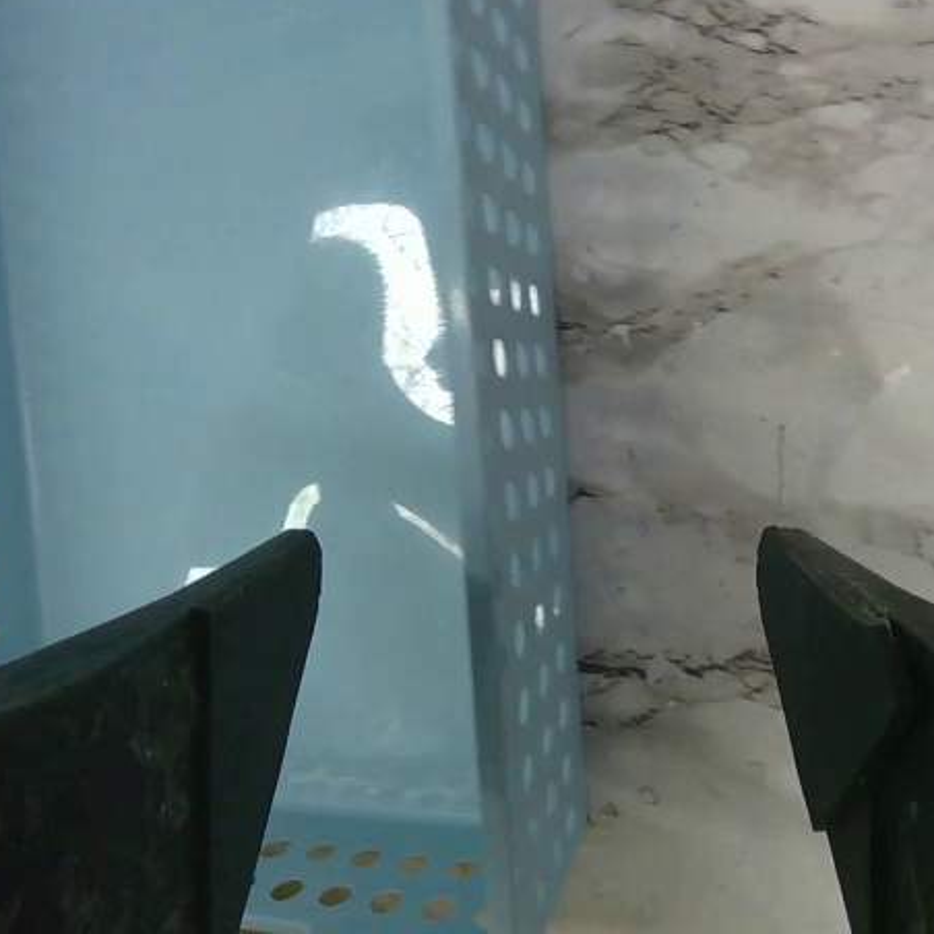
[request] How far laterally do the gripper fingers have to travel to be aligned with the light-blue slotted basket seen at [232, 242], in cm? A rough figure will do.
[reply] left 10 cm
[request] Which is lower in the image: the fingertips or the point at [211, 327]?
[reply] the fingertips
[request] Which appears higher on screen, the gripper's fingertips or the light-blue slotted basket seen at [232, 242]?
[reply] the light-blue slotted basket seen at [232, 242]
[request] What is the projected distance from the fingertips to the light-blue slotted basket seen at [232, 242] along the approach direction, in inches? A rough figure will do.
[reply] 5 in
